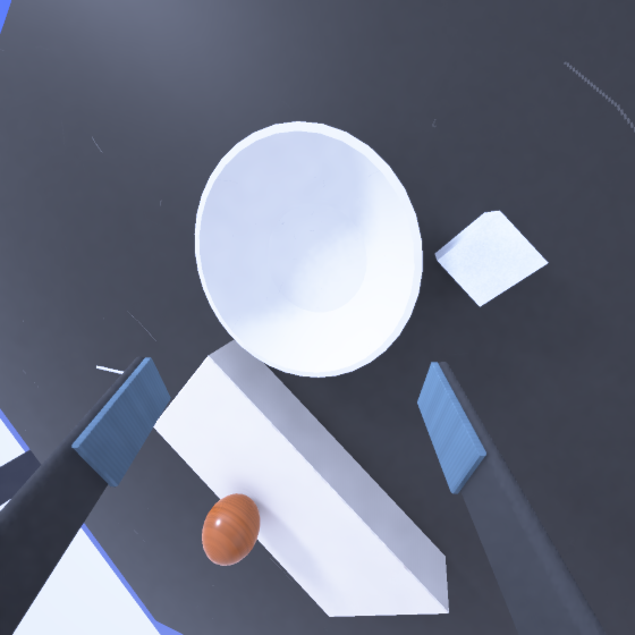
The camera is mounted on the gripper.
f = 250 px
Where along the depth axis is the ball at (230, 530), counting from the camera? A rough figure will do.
168 mm.
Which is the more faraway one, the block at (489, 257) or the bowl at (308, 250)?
The bowl.
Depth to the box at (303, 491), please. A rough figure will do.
172 mm.
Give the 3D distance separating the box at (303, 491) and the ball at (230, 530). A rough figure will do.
53 mm.
